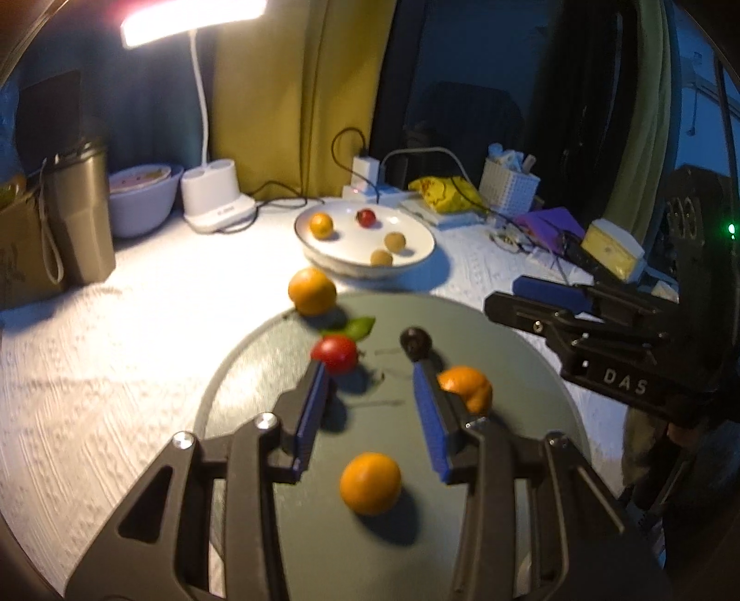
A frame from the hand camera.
> How far would I have to move to get from the spot at (449, 319) to the spot at (306, 168) in a straight line?
A. 14.2 inches B. 9.7 inches
A
> is the spot at (251, 113) behind the spot at (449, 319) depth-wise
A. Yes B. No
A
> Depth to the spot at (389, 309), please.
A. 6.0 inches B. 10.9 inches
B
> In this picture, how far from the camera is the spot at (349, 248)?
A. 3.5 inches B. 13.9 inches C. 27.8 inches D. 6.9 inches
B
> Which is nearer in depth, the spot at (306, 168) or the spot at (364, 516)?
A. the spot at (364, 516) B. the spot at (306, 168)
A
